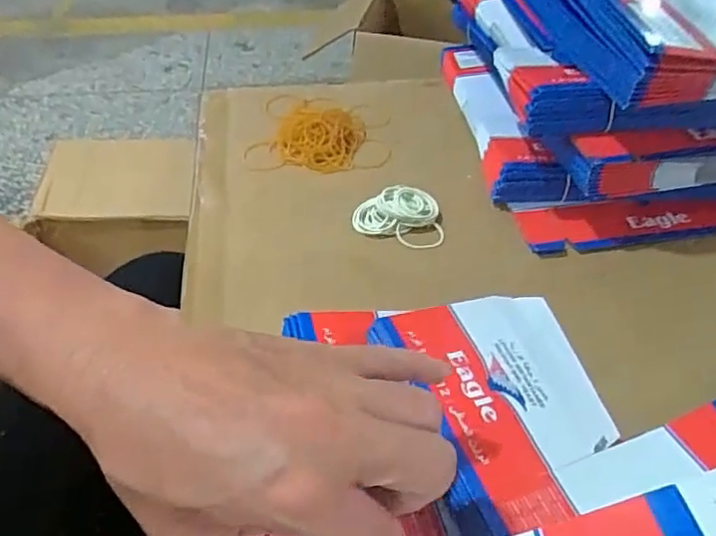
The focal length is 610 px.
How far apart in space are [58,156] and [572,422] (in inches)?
47.13

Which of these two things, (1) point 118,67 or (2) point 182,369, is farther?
(1) point 118,67

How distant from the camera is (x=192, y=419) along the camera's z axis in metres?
0.200

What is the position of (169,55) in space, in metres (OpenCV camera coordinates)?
(-0.771, -0.869, 2.484)

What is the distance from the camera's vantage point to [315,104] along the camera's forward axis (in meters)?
0.638

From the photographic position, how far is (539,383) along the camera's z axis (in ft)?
1.202

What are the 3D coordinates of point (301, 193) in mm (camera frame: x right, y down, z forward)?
(-50, -66, 538)

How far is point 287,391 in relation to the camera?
0.685ft

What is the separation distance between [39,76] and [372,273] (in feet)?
7.350

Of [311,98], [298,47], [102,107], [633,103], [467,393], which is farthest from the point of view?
[298,47]

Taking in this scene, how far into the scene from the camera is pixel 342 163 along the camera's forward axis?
0.566m

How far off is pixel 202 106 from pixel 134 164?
27.14 inches

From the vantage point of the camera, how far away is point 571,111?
447 mm

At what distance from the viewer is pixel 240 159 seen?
1.877ft

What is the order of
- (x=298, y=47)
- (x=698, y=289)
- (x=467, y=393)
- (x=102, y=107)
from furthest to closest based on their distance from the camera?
(x=298, y=47) → (x=102, y=107) → (x=698, y=289) → (x=467, y=393)

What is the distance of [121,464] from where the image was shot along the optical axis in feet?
0.660

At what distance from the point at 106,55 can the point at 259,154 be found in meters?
2.345

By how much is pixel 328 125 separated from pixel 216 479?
1.445ft

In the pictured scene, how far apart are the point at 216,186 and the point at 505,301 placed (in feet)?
0.943

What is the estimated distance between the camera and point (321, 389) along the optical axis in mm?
212

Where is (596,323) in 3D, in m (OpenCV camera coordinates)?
(0.195, 0.045, 0.498)

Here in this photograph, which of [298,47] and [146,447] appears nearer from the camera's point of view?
[146,447]

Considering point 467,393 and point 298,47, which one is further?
point 298,47
